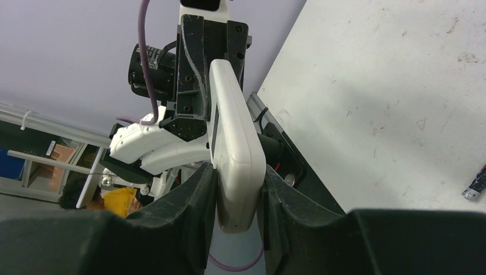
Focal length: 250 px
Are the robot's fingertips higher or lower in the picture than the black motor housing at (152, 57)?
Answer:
The robot's fingertips are lower in the picture.
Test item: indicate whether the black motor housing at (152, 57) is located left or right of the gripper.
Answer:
Compared with the jaws, the black motor housing at (152, 57) is off to the left.
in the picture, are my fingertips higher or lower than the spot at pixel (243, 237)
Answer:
In the picture, the fingertips appear higher than the spot at pixel (243, 237).
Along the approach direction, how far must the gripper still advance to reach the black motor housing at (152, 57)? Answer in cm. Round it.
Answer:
Along where the gripper points, the separation between its tips and the black motor housing at (152, 57) is 19 cm.
